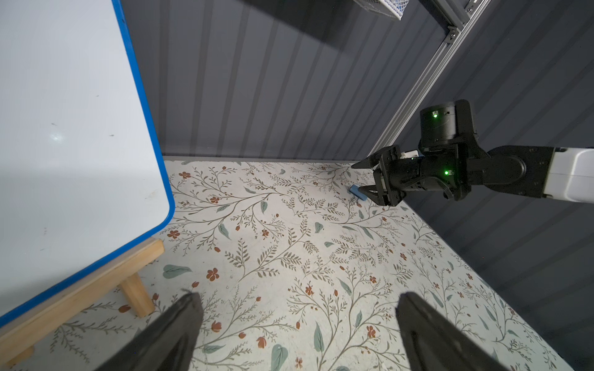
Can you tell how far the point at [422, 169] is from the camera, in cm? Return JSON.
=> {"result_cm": 34.3}
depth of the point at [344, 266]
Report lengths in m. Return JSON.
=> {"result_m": 0.378}
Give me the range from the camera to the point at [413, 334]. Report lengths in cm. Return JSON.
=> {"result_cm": 8.3}
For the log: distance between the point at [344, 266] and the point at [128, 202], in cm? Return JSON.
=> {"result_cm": 33.0}
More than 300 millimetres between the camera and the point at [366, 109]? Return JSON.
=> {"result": true}
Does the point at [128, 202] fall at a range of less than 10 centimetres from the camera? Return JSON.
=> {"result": false}
